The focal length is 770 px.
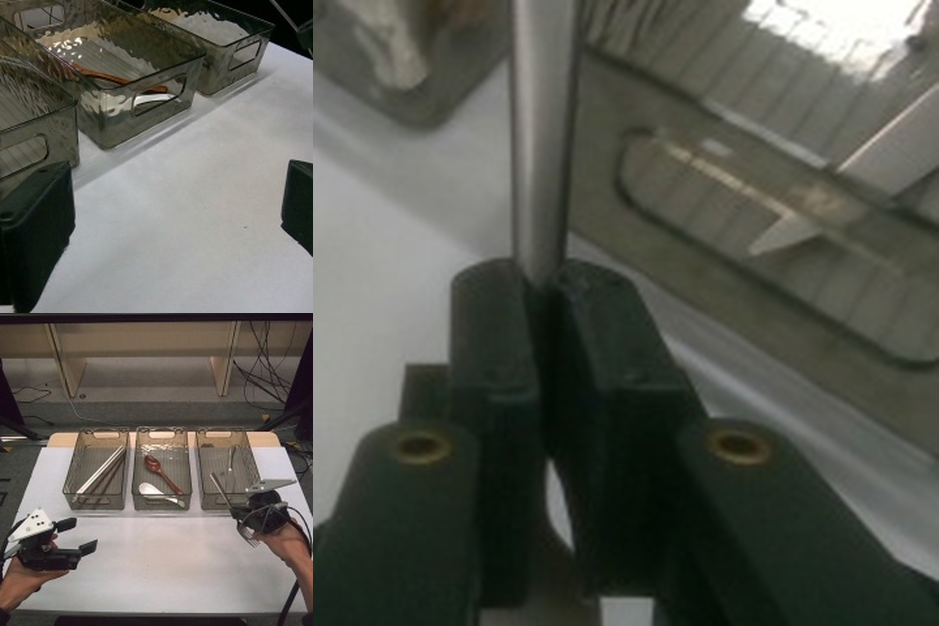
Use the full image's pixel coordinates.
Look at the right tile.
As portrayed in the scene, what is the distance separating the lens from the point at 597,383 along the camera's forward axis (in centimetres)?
7.5

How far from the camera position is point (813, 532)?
0.208ft

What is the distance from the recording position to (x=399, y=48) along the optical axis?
20.3cm

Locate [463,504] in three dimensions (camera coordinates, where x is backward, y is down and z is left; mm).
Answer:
(-61, 15, 13)

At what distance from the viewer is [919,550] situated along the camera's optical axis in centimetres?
20.9

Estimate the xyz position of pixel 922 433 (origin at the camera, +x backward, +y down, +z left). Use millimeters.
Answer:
(-207, 29, -70)

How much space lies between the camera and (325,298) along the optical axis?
0.21m

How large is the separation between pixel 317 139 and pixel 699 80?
4.99 inches

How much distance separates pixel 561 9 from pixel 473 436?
45mm

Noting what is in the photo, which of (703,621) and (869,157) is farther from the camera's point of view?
(869,157)

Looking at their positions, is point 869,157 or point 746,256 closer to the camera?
point 746,256

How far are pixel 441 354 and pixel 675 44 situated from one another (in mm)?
135

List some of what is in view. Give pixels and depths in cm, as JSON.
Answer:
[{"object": "fork", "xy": [552, 57], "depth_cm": 8.1}]

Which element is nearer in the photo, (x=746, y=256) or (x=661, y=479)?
(x=661, y=479)

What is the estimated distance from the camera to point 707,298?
0.702 ft

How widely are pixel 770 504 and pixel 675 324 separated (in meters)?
0.16

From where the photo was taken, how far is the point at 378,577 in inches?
2.05

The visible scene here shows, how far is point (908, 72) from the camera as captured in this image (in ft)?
0.90
